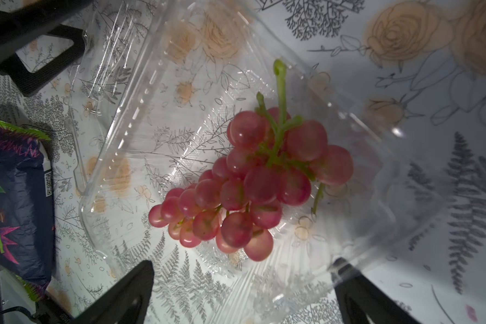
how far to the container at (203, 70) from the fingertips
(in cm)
Approximately 13.5 centimeters.
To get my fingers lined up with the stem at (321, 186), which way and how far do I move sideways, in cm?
Looks like 5.2 centimeters right.
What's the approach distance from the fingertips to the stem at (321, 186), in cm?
4.0 centimeters.
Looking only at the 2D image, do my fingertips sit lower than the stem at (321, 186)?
Yes.
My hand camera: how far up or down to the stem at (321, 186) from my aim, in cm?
Roughly 2.3 centimeters up.
